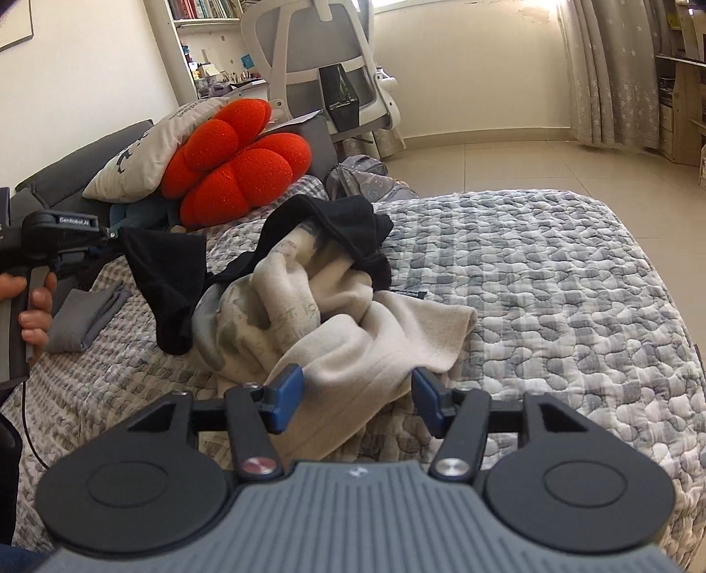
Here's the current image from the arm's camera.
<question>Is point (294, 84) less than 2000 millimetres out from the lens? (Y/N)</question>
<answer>Y</answer>
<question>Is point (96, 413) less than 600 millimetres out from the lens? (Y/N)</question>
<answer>Y</answer>
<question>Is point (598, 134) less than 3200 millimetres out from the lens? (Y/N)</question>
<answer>Y</answer>
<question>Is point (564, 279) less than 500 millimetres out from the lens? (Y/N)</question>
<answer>Y</answer>
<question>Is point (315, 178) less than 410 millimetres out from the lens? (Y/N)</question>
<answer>N</answer>
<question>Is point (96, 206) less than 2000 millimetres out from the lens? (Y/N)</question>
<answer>Y</answer>
